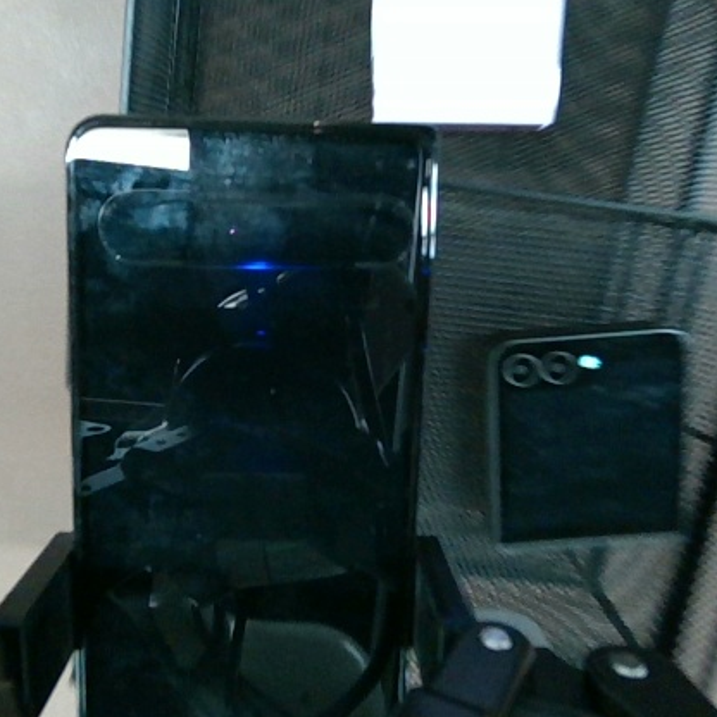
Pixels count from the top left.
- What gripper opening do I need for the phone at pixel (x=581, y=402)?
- 7.1 centimetres
